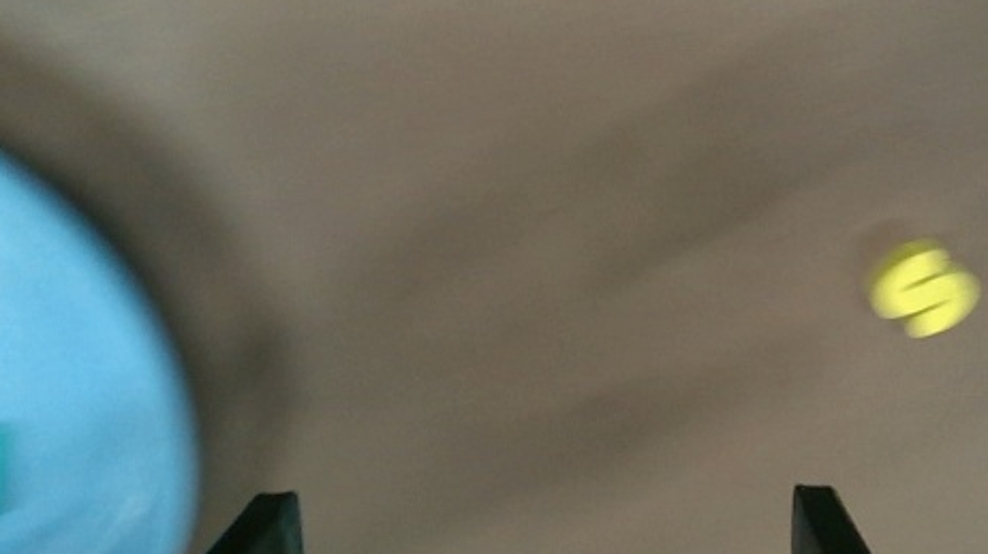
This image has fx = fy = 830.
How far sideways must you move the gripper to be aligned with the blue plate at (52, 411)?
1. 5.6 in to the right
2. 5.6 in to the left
2
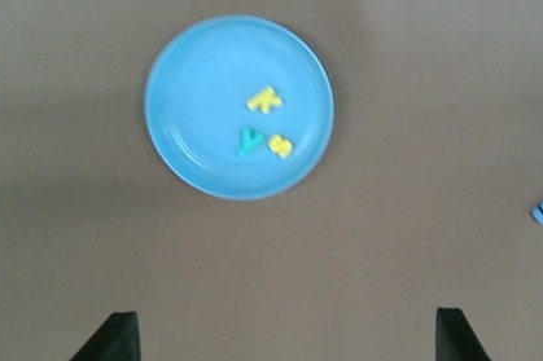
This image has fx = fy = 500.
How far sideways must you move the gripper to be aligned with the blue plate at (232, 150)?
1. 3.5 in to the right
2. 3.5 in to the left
2
